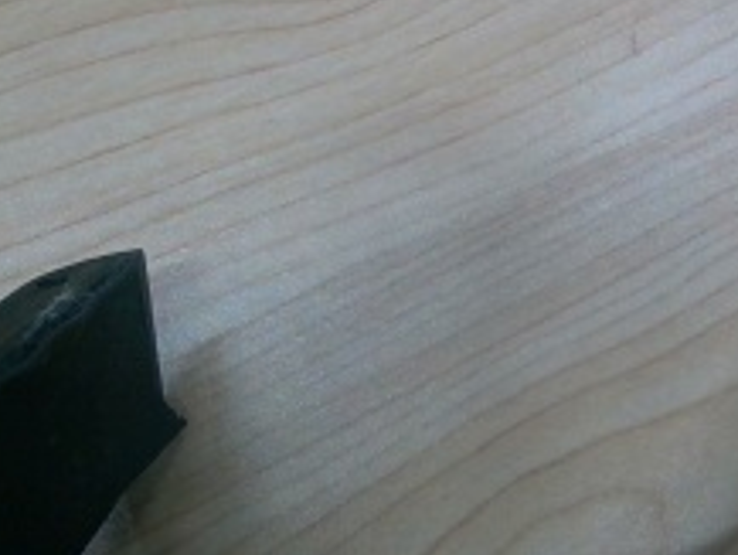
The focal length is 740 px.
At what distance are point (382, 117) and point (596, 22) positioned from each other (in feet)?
0.130

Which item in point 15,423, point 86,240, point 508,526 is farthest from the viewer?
point 86,240

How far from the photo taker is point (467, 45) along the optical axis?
0.117m

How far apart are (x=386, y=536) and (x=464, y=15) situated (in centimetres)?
8.2

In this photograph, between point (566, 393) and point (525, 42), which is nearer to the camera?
point (566, 393)

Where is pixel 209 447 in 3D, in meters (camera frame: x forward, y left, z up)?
(0.096, 0.020, -0.021)

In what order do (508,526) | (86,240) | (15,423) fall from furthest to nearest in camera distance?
1. (86,240)
2. (508,526)
3. (15,423)

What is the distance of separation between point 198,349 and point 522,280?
4.4 centimetres

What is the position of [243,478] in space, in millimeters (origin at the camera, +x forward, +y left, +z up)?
(94, 15, -25)

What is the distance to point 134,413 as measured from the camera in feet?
0.266

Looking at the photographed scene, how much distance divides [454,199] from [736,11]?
0.196ft

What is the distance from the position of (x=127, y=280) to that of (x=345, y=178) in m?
0.040

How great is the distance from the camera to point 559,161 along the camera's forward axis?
0.107 metres

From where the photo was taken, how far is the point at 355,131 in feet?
0.369

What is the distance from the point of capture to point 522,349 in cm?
9.7

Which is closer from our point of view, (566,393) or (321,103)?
(566,393)

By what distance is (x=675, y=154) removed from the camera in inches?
4.18

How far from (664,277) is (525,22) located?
49 millimetres

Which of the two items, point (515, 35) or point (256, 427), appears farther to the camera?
point (515, 35)

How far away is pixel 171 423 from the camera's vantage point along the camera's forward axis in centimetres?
9.5

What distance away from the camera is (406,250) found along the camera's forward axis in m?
0.104

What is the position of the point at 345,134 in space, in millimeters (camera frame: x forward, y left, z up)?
(113, 3, 22)

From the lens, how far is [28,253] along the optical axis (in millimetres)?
109
